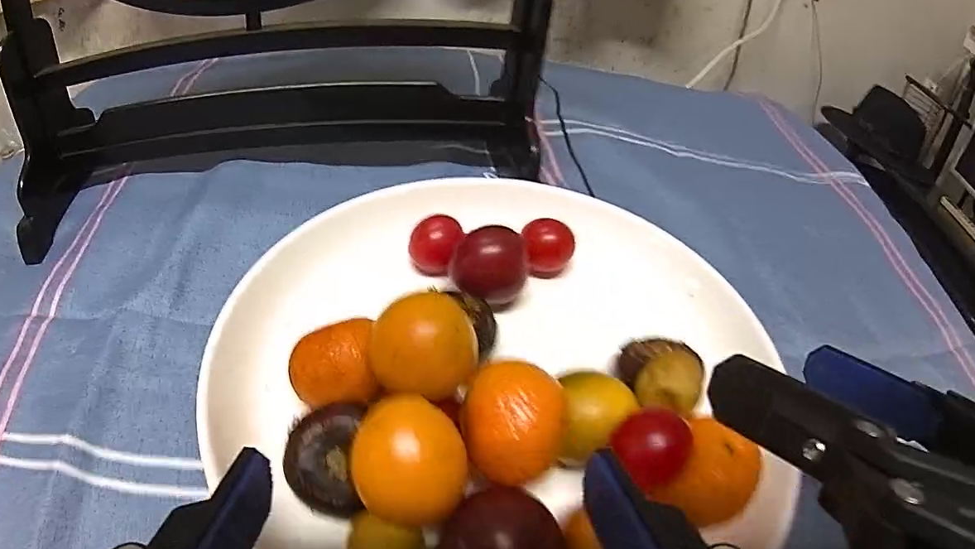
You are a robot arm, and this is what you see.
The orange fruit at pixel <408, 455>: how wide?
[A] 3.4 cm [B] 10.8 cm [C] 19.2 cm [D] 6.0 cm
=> [A]
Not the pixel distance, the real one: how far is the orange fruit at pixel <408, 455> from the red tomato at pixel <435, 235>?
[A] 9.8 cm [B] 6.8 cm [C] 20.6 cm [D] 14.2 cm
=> [D]
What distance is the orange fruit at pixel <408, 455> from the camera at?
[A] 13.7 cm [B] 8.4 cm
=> [A]
